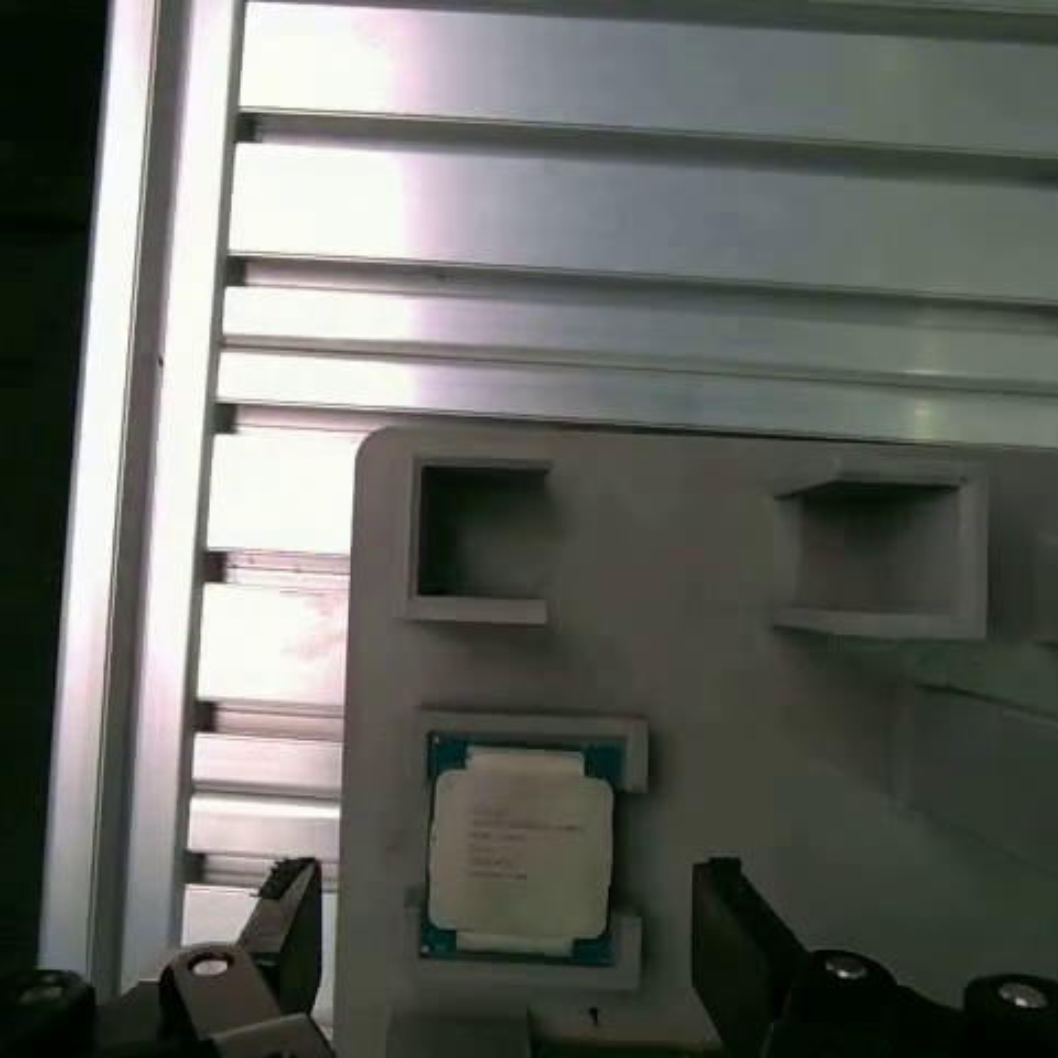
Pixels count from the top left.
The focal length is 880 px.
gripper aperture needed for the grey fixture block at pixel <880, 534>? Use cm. 4.9 cm wide.
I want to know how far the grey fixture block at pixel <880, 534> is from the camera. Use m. The depth is 0.218 m.
